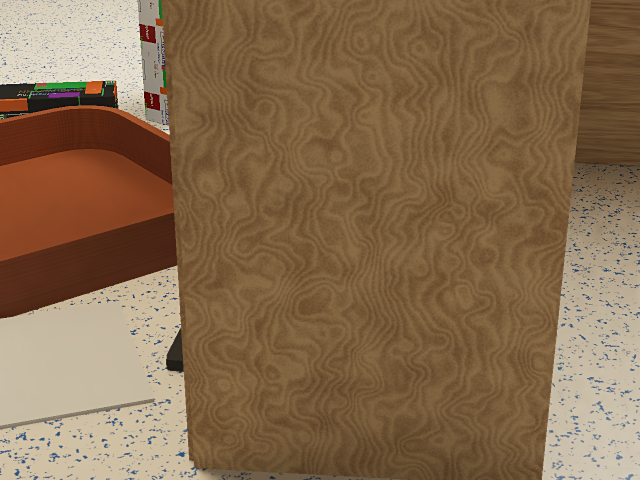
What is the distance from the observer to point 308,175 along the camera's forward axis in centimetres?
44.8

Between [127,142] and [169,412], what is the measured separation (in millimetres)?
343

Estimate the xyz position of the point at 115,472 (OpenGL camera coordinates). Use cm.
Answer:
(-9.2, -10.5, -51.1)

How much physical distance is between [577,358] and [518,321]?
0.482ft

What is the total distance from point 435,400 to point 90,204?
0.370m

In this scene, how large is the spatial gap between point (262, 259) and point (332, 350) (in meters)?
0.051

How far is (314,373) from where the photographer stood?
487 mm

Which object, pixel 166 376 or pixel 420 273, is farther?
pixel 166 376

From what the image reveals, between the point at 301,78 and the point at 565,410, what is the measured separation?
0.756 ft

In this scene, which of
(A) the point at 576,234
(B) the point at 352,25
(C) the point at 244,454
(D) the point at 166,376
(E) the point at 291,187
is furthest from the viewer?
(A) the point at 576,234

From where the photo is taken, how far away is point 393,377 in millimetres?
484

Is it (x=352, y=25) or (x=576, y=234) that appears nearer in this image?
(x=352, y=25)

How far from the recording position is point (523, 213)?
44.7 cm

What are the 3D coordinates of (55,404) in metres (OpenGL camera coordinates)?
(-0.130, -0.081, -0.557)

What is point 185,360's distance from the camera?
0.496m

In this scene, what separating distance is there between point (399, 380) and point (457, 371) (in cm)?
2.5

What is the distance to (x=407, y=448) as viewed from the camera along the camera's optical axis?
49.9cm

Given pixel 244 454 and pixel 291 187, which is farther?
pixel 244 454

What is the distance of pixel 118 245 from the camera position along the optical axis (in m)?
0.669

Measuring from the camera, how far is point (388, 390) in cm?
48.7

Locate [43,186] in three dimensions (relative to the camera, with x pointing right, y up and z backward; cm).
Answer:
(-19.7, 3.8, -80.8)

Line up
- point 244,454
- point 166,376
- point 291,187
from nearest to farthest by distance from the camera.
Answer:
point 291,187 → point 244,454 → point 166,376

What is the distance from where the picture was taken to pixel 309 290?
47.0 cm
